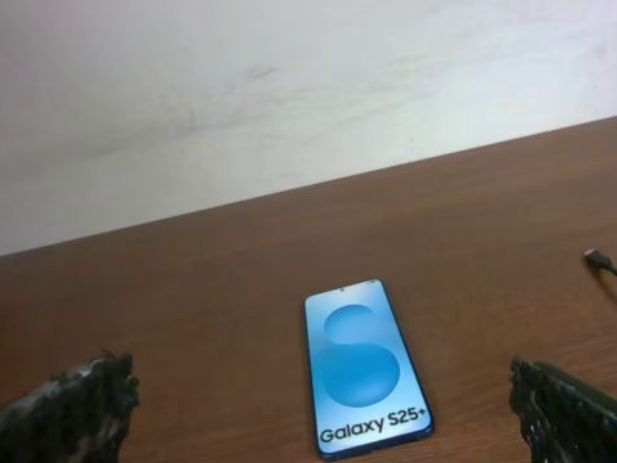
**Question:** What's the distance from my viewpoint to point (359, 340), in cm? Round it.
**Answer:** Maybe 33 centimetres.

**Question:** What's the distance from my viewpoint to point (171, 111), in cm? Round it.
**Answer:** Maybe 57 centimetres.

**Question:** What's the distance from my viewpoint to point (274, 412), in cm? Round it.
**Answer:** Maybe 30 centimetres.

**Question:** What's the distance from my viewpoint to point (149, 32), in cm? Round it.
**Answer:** Maybe 52 centimetres.

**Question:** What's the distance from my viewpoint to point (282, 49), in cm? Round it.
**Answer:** Maybe 53 centimetres.

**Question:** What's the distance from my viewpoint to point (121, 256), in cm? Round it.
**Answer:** Maybe 57 centimetres.

